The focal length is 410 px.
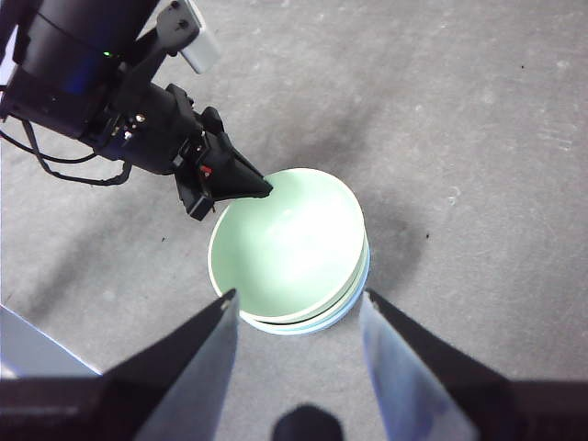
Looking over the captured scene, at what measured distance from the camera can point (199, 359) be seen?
91 millimetres

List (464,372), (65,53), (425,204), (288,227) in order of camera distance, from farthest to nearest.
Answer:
1. (425,204)
2. (288,227)
3. (65,53)
4. (464,372)

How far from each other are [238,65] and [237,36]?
0.239 ft

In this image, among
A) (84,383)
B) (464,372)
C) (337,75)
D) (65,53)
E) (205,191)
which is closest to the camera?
(84,383)

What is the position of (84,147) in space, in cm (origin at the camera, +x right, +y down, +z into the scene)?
(-32.4, -10.7, 62.4)

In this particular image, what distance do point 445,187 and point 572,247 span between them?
4.80 inches

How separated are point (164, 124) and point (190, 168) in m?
0.039

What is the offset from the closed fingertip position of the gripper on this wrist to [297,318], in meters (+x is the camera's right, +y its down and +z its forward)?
(-0.003, 0.048, 0.173)

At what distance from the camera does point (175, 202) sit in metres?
0.518

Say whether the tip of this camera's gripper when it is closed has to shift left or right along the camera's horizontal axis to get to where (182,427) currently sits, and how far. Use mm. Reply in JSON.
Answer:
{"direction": "left", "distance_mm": 24}

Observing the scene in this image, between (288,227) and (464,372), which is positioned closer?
(464,372)

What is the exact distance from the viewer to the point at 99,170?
58.9 centimetres

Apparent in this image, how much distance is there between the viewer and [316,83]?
0.555 m

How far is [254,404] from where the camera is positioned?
0.372 metres

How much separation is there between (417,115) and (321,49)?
194 millimetres

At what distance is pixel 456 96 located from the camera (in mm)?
477

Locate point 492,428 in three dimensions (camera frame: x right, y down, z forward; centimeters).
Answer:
(2.8, 3.1, 6.2)

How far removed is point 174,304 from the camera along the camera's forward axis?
446 mm

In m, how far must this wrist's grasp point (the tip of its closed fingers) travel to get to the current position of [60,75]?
0.214

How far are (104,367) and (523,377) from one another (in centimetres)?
39.3

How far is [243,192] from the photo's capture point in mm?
357

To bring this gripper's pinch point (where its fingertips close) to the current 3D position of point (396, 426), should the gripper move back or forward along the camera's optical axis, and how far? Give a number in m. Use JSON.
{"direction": "back", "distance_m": 0.034}

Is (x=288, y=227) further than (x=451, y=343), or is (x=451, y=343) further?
(x=288, y=227)

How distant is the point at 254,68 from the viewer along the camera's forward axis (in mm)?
608

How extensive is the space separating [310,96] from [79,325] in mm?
391

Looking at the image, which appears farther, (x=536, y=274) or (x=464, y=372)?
(x=536, y=274)

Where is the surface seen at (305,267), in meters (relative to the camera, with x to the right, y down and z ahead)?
(0.004, 0.045, 0.382)
